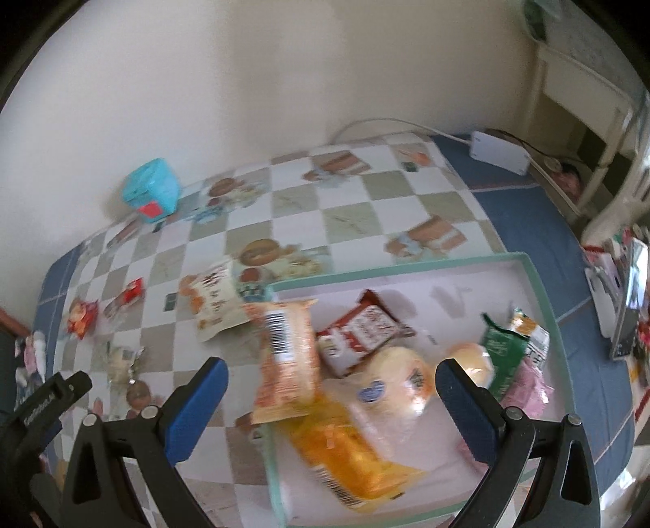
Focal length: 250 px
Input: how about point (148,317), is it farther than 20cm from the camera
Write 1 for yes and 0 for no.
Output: 1
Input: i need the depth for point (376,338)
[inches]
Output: It's 8.1in away.
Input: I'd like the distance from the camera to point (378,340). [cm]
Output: The depth is 20.4cm.
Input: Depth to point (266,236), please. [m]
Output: That's 0.308m.
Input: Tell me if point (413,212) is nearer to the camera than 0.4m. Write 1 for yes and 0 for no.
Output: 1
